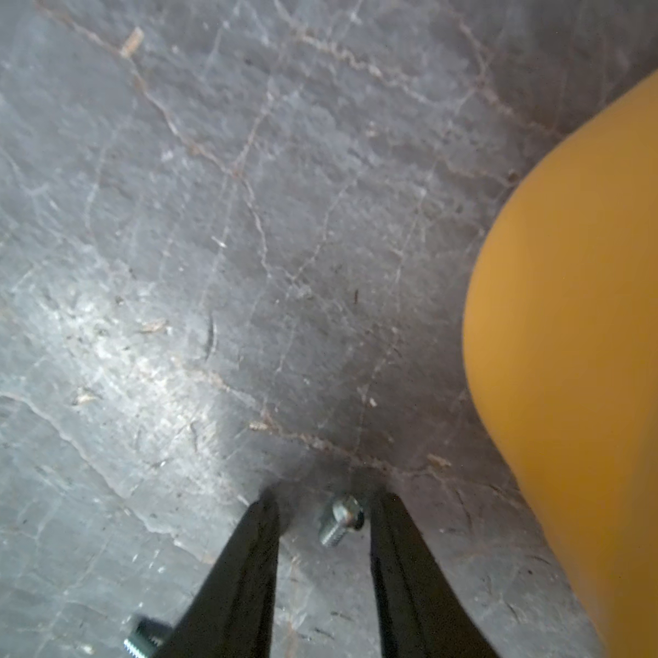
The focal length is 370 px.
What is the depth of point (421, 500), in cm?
9.9
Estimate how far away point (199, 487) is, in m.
0.10
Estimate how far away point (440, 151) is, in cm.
7.8
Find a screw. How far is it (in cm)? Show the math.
Pixel: (346, 519)
Opposite edges: (319, 532), (360, 504)
Size in the image = sqrt((360 - 319)^2 + (532 - 504)^2) = 50 px
Real size: about 1.3 cm
Distance = focal length * real size / size in the image = 370 * 1.3 / 50 = 9.6 cm
